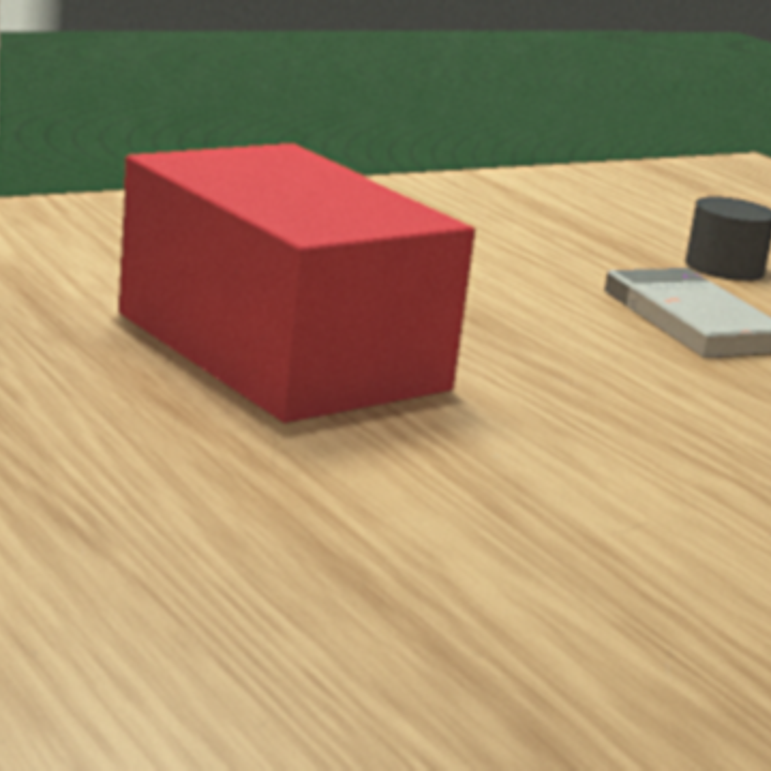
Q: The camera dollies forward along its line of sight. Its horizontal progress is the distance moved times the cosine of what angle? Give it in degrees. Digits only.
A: 22
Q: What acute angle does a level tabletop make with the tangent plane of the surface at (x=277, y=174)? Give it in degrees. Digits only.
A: 0
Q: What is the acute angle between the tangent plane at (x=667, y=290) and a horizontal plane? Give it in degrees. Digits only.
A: 1
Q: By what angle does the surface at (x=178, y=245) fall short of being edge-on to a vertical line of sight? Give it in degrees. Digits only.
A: 0
